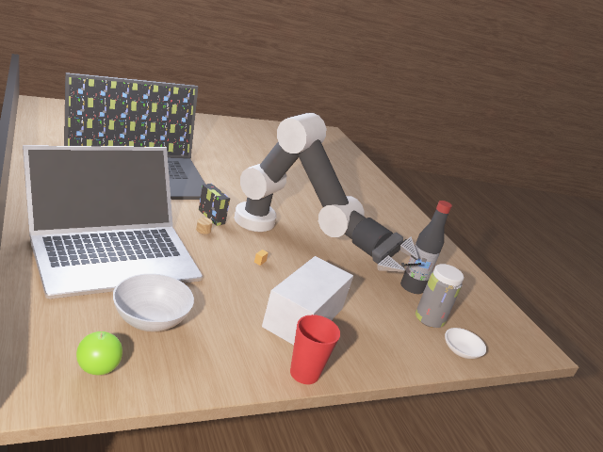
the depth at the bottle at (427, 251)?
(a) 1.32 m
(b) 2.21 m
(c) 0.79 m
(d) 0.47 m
(a) 1.32 m

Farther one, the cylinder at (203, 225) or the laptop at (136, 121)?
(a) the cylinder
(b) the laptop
(b) the laptop

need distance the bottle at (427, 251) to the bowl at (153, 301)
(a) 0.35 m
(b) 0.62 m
(b) 0.62 m

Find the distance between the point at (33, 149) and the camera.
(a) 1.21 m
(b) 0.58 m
(a) 1.21 m

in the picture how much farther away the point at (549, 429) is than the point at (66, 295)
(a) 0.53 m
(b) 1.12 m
(b) 1.12 m

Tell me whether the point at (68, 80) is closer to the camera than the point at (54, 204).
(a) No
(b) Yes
(a) No

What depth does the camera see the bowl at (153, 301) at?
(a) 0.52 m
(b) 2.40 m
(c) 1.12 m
(c) 1.12 m

